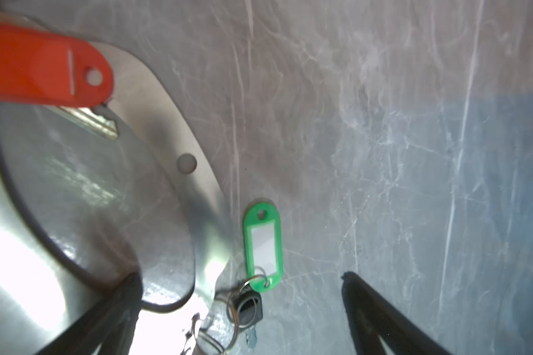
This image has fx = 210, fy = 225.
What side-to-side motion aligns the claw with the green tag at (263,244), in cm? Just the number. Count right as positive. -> 1.3
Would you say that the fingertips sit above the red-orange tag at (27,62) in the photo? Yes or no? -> No.
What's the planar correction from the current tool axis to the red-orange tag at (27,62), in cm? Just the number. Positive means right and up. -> (-7.0, 8.6)
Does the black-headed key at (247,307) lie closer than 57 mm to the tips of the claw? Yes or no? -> Yes.
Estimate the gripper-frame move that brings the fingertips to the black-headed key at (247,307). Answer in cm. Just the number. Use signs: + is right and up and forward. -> (0.4, -3.4, 1.1)
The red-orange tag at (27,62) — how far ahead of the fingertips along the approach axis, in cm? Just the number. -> 1.5
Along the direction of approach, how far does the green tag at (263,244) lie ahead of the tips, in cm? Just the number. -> 2.4
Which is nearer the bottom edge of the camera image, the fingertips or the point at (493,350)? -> The point at (493,350).
